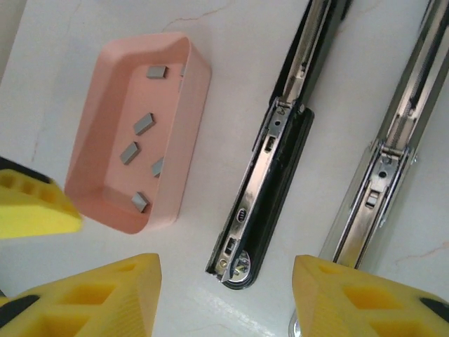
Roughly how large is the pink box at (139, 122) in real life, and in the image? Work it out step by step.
True span: about 18.5 cm
Edges: (115, 227), (160, 33)
Apparent span = sqrt((160 - 115)^2 + (227 - 33)^2) = 199 px
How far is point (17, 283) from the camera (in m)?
0.381
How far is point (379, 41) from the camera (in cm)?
19.8
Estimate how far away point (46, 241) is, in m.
0.362
